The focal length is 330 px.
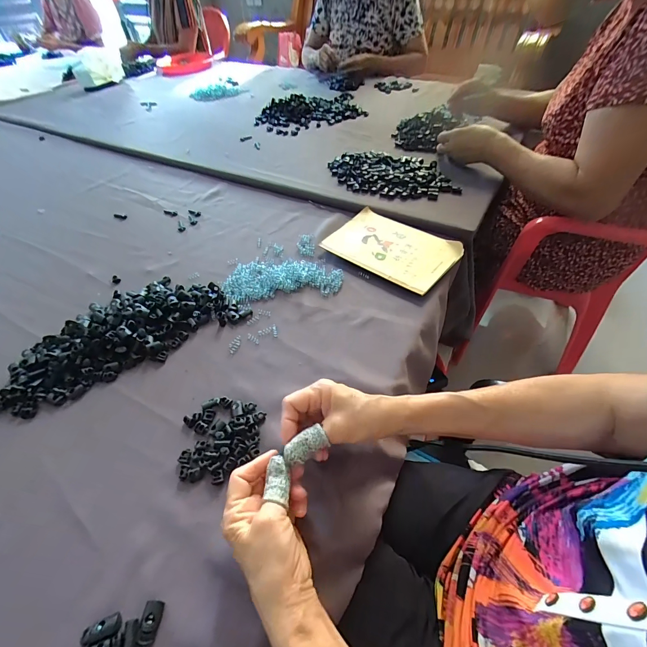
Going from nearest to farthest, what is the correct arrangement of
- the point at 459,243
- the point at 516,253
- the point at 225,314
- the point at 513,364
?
the point at 225,314
the point at 459,243
the point at 516,253
the point at 513,364

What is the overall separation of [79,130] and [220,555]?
1.41 m

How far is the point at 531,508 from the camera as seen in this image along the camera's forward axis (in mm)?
309

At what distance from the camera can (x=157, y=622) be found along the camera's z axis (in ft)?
0.90

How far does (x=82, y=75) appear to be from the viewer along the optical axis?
142.3 cm

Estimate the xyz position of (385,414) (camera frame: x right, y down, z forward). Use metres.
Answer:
(0.059, 0.087, 0.315)

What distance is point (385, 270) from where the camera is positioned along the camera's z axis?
54.2 centimetres

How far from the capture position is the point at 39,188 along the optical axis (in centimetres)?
86.7

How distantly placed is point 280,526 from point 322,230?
52.9cm

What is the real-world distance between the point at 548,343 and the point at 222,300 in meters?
1.40

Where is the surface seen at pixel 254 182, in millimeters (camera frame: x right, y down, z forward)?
(-162, -332, 778)

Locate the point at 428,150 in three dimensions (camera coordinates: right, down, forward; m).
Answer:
(0.261, -0.431, 0.825)

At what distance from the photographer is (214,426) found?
382 mm

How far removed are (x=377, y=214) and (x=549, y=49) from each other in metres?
1.90

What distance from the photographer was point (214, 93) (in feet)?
4.25

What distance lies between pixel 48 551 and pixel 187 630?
0.16 meters

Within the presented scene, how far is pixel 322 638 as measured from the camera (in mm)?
232

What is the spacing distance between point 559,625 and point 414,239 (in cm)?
51.0

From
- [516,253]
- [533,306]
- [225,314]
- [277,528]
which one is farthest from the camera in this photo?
[533,306]

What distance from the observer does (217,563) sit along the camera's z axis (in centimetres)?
29.9

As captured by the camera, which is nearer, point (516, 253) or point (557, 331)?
point (516, 253)

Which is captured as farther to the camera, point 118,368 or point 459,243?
point 459,243

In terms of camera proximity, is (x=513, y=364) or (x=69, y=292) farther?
(x=513, y=364)
